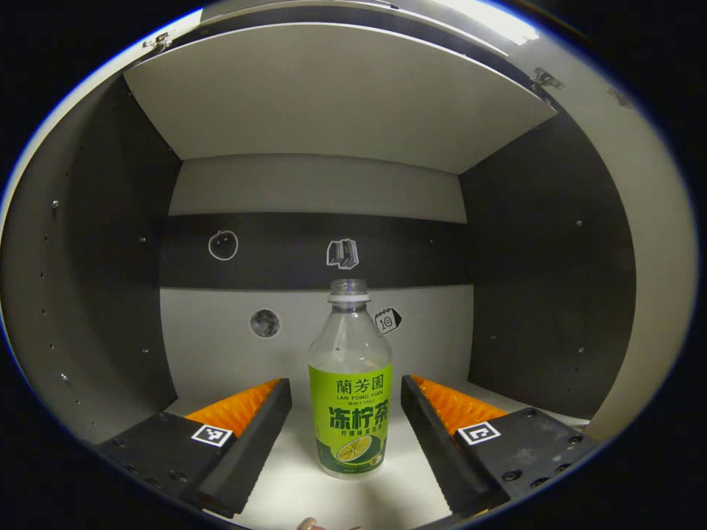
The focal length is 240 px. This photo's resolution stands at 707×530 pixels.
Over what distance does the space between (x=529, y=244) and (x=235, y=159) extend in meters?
0.455

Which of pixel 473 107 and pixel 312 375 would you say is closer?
pixel 312 375

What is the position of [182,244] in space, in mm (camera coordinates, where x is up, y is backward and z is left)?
(36, -276, 248)

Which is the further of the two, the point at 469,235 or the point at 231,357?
the point at 469,235

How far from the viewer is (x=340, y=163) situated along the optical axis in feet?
1.127

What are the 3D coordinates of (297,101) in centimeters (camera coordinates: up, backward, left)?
(21.8, -20.7, 6.3)

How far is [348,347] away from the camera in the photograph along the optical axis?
144mm

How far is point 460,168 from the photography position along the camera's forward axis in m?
0.370

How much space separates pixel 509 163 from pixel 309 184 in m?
0.307

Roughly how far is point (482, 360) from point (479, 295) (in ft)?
0.419

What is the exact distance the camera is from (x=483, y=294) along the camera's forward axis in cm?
34.6

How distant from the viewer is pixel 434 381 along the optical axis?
0.339m

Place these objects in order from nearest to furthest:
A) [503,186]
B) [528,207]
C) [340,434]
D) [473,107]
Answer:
1. [340,434]
2. [473,107]
3. [528,207]
4. [503,186]

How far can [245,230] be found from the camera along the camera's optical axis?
299 mm

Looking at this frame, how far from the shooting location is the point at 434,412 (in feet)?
0.316

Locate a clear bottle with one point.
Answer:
(350, 389)

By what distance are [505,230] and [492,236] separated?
31 mm

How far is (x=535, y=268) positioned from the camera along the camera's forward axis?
0.242 meters
